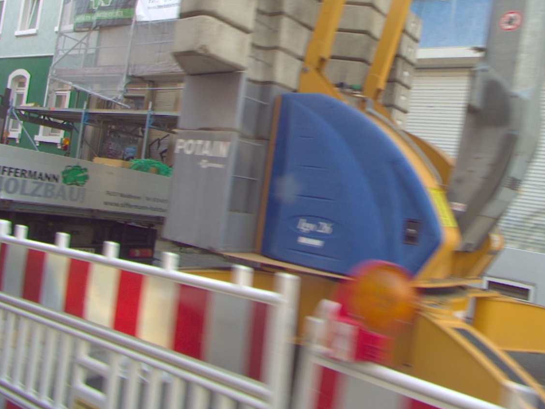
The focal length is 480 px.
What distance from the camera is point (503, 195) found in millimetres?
3362

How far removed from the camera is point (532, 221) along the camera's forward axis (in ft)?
21.2

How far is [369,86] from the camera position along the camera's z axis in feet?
16.2

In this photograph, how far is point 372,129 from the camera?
11.2ft

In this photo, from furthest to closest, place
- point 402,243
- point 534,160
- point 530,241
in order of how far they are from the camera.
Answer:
point 530,241, point 534,160, point 402,243

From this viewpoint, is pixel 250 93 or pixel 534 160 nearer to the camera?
pixel 534 160

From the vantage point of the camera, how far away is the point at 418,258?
3.12 meters

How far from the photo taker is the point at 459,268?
13.2ft

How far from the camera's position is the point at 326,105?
364cm

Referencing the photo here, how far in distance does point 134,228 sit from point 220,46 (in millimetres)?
4098

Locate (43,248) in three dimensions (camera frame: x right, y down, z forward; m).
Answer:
(-3.16, 0.58, 7.29)

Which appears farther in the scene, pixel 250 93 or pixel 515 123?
pixel 250 93

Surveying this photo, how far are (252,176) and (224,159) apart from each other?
369 millimetres

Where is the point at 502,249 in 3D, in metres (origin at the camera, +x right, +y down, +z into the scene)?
(2.01, 0.39, 3.98)

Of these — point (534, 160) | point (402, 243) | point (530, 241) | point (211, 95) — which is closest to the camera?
point (402, 243)

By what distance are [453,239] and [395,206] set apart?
0.46m

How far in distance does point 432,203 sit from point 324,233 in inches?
31.8

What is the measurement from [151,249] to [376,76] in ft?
12.6

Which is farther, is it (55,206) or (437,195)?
(55,206)

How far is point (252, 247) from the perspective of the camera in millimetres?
4071

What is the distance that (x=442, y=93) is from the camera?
7.44 m

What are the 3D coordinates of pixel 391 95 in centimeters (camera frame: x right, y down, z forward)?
(141, -124, 550)

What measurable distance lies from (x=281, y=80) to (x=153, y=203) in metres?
3.00
